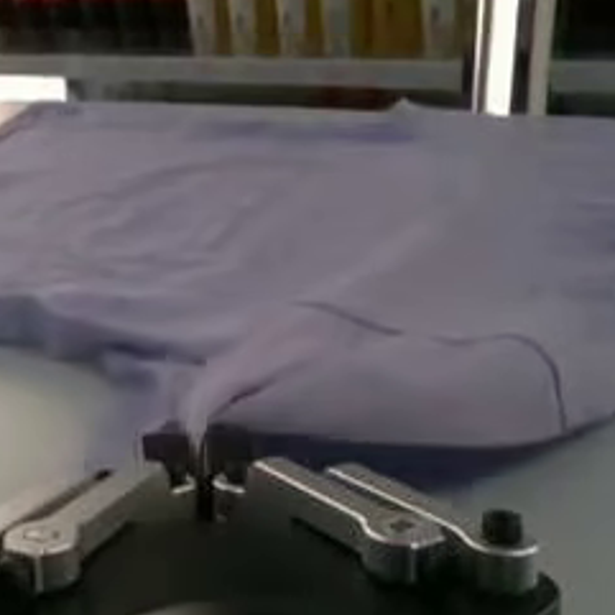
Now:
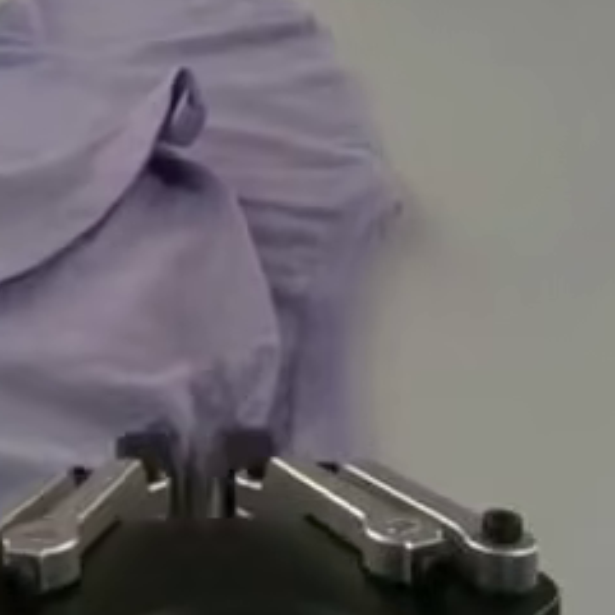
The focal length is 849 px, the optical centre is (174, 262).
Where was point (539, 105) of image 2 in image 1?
out of view
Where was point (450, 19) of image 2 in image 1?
out of view
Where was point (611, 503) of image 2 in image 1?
out of view
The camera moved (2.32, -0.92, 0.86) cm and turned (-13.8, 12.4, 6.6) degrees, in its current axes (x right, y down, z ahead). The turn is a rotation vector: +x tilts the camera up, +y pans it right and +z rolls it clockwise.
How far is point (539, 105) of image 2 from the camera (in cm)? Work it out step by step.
Same point in image 1: out of view, so can't triangulate
Depth by eye ≈ 39.0 cm
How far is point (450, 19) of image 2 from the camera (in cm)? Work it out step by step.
Same point in image 1: out of view, so can't triangulate
Depth by eye ≈ 46.0 cm
